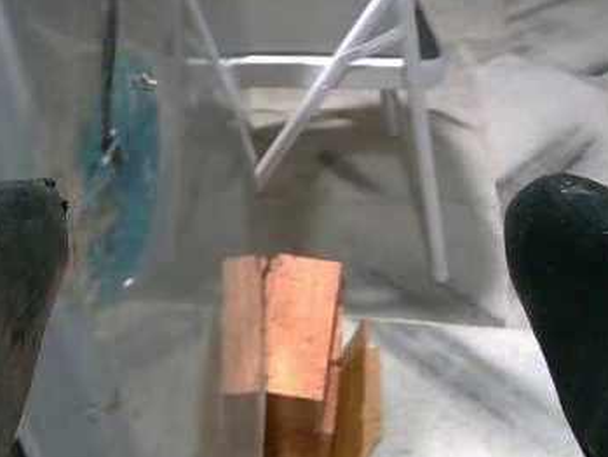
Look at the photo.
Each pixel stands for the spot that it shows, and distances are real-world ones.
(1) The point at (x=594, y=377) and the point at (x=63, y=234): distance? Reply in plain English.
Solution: About 7.1 cm, straight-line.
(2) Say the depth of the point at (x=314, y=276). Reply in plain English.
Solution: I'd say 87.2 cm.
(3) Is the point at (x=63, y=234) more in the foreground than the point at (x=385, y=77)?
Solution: yes
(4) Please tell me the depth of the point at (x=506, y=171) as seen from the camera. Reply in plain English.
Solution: Approximately 133.5 cm.
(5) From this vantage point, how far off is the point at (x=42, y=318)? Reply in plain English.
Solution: It's roughly 9.3 cm from the lens.
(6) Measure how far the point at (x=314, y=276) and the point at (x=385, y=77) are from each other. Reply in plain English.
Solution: It's about 26.7 cm.
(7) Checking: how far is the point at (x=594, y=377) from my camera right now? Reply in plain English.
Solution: I'd estimate 8.6 cm.
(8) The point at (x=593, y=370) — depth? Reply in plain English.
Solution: The camera is 8.6 cm from the point at (x=593, y=370).
